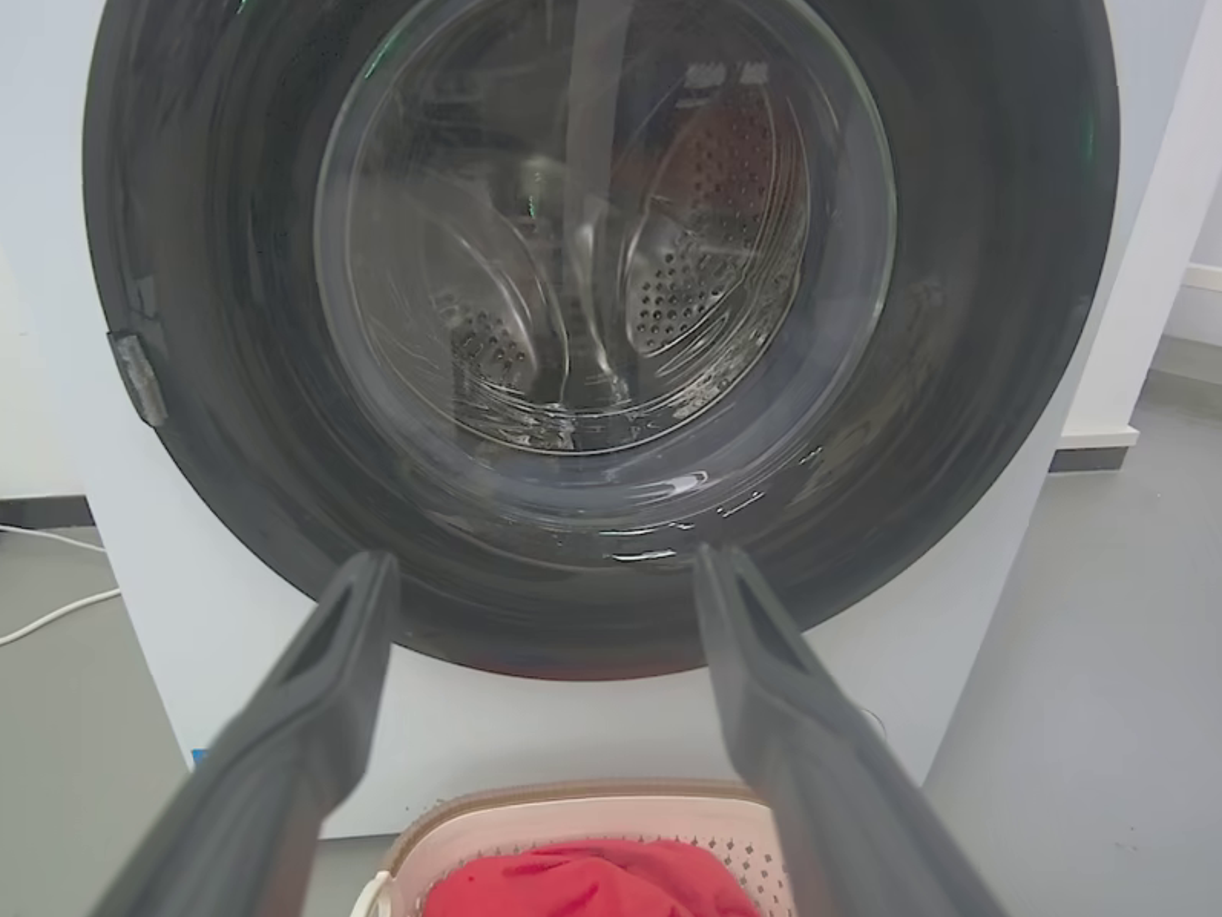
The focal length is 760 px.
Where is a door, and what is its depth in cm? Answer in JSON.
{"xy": [985, 296], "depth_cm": 38.3}
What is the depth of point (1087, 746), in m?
0.747
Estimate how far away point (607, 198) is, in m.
0.409
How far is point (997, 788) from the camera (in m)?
0.706
